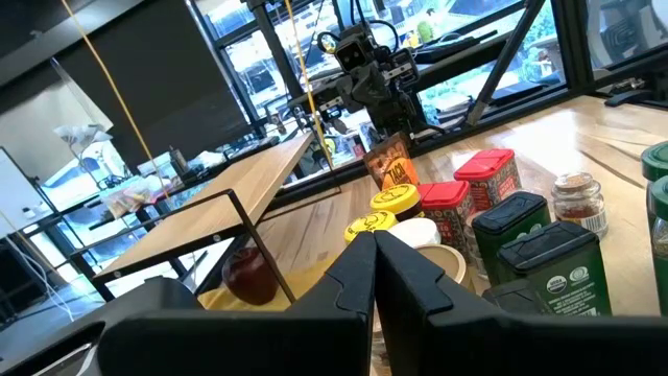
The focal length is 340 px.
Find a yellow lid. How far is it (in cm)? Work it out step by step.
Location: (398, 198)
Edge pixels: (376, 209), (417, 189)
Size in the image = sqrt((417 - 376)^2 + (209 - 189)^2) = 46 px
Real size ≈ 4.6 cm
Distance = focal length * real size / size in the image = 340 * 4.6 / 46 = 34.0 cm
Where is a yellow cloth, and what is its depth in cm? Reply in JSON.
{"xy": [216, 299], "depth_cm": 47.5}
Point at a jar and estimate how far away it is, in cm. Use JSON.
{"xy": [576, 189], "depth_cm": 30.7}
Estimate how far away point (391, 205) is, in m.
0.33
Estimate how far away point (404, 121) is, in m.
0.73
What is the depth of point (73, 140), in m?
2.13
